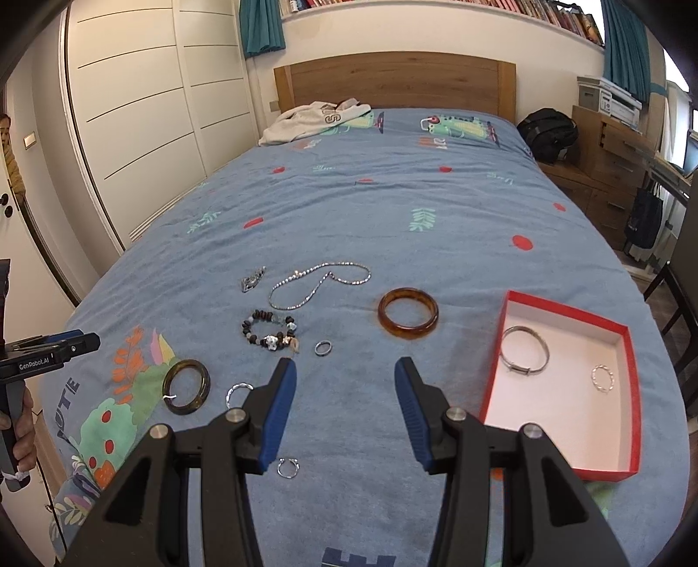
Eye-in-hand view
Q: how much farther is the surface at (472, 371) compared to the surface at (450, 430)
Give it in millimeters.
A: 185
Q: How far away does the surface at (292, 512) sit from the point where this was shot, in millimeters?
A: 178
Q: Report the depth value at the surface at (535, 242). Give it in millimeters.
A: 411
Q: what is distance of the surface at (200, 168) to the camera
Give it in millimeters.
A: 1273
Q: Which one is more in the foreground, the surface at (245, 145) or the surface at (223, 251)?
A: surface at (223, 251)
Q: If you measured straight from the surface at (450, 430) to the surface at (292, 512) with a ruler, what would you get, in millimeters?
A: 205
